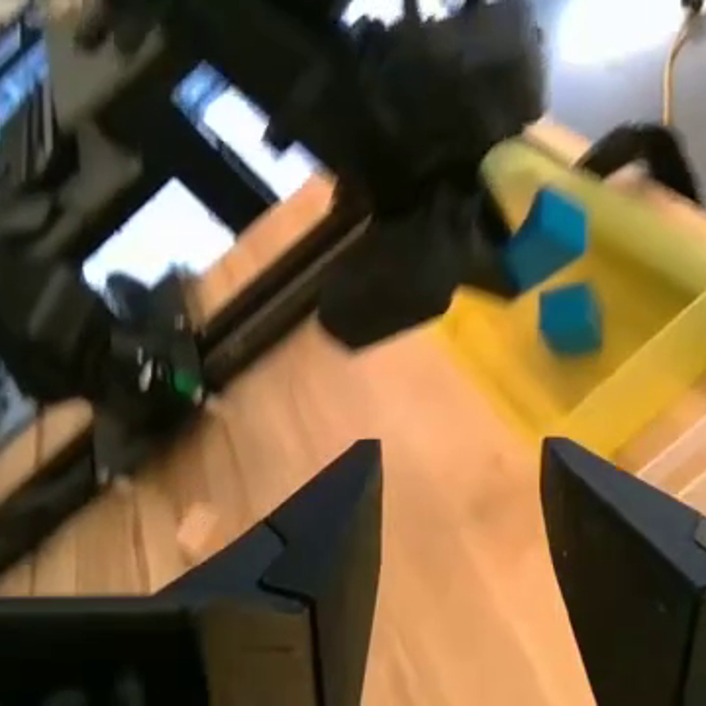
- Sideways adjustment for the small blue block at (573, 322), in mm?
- Right: 81 mm
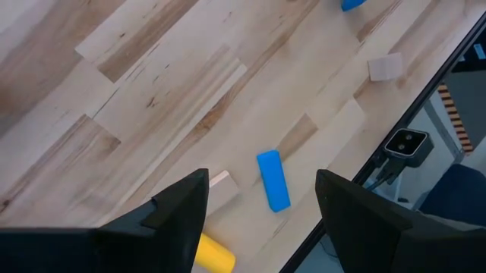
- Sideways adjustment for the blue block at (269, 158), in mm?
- Right: 19 mm
